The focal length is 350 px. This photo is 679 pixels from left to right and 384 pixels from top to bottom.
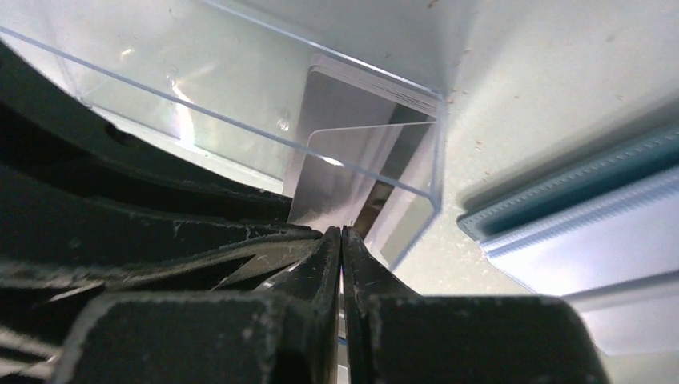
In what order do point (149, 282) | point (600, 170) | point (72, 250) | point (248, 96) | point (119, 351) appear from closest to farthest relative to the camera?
1. point (119, 351)
2. point (72, 250)
3. point (149, 282)
4. point (600, 170)
5. point (248, 96)

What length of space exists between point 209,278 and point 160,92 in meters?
0.116

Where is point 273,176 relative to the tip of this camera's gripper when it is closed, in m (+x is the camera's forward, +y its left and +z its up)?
(0.054, 0.040, 0.027)

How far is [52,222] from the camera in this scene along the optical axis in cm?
6.3

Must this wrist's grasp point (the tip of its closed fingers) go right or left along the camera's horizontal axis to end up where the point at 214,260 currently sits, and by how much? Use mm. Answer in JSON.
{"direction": "left", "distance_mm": 37}

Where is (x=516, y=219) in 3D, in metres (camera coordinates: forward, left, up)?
(0.163, -0.083, -0.012)

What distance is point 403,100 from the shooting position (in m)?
0.141

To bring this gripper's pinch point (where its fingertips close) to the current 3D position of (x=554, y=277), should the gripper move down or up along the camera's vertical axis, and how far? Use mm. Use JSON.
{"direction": "down", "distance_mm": 26}

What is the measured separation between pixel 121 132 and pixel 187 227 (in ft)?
0.113

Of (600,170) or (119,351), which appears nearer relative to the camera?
(119,351)

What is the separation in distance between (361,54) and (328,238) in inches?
2.95

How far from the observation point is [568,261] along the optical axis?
16.4cm

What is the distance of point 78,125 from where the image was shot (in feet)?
0.274

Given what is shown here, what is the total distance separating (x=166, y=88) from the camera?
18.0 centimetres

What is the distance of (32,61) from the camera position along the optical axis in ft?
0.631

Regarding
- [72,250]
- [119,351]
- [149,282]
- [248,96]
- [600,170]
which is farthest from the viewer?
[248,96]

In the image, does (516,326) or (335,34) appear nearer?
(516,326)

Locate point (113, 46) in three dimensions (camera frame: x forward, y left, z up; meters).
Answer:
(0.169, 0.114, 0.073)

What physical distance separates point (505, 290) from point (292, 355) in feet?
0.724

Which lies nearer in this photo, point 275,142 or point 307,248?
point 307,248

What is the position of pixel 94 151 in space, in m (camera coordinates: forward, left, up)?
(0.083, 0.060, 0.010)

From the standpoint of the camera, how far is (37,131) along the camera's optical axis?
7.2 cm

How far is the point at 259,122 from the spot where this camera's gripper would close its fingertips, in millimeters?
74

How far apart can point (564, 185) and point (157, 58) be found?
0.196 meters

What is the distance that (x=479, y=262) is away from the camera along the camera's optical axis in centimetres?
20.8

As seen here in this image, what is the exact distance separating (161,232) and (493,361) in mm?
82

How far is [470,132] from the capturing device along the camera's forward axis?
15.0 cm
